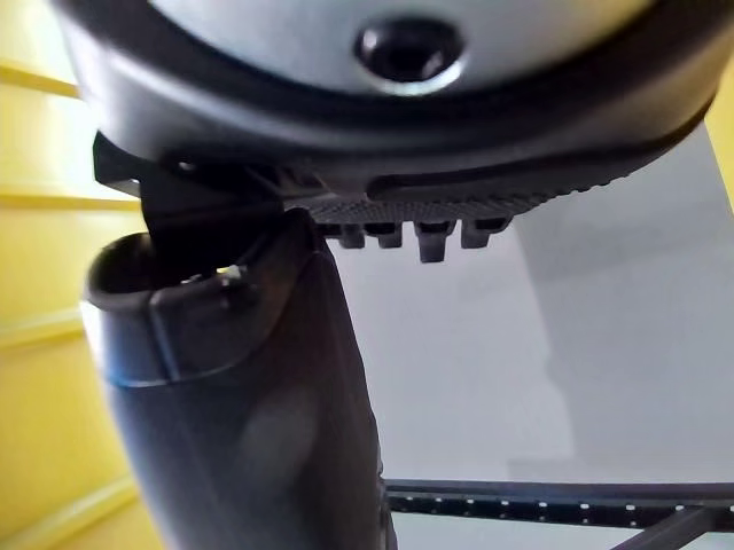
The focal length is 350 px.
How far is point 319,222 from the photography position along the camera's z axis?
0.285ft

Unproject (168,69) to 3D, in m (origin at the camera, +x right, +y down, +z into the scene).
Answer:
(-0.028, -0.029, 0.047)

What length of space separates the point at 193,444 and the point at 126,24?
0.062 m

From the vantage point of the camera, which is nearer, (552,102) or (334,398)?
(552,102)

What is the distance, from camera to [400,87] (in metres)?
0.050

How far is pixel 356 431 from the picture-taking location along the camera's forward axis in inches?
3.03

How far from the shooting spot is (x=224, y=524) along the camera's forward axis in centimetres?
6.2

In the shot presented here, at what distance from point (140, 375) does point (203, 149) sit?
0.122ft

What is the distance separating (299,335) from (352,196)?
0.092 ft

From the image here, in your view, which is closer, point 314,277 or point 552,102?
point 552,102

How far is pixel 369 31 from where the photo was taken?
42 millimetres

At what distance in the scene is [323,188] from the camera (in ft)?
0.210

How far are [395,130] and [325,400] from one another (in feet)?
0.167

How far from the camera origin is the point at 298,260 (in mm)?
65

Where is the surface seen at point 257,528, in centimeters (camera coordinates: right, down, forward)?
(-2.1, 4.5, 6.2)

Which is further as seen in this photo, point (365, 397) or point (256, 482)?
point (365, 397)

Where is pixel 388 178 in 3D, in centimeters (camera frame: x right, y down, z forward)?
(0.2, -1.7, 5.8)

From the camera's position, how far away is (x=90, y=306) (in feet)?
0.175

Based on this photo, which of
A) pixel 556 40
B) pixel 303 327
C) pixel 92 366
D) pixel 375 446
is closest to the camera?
pixel 556 40

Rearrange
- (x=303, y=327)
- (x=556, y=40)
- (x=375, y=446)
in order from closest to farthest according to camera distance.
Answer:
(x=556, y=40) < (x=303, y=327) < (x=375, y=446)

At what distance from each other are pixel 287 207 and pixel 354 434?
5.1cm

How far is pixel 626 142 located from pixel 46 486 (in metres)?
0.200

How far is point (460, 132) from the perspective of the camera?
0.050 m
